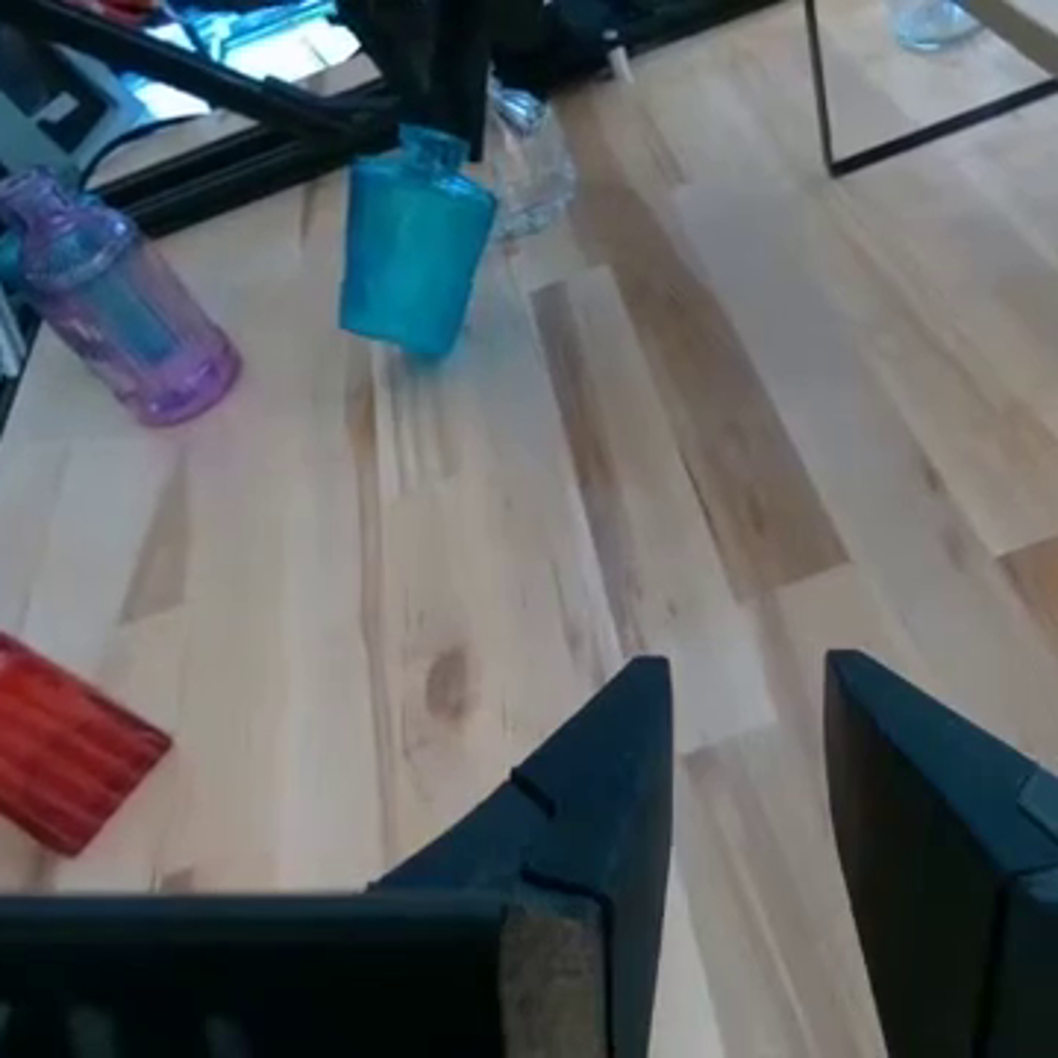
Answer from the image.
Operator: If the blue vase seen at (421, 210) were pushed straight toward the purple vase seen at (107, 295), which way would it move from the camera's view, right or left?
Robot: left
Operator: Is it wrong to say that the blue vase seen at (421, 210) sits left of the purple vase seen at (107, 295) from the camera's point of view?
Robot: yes
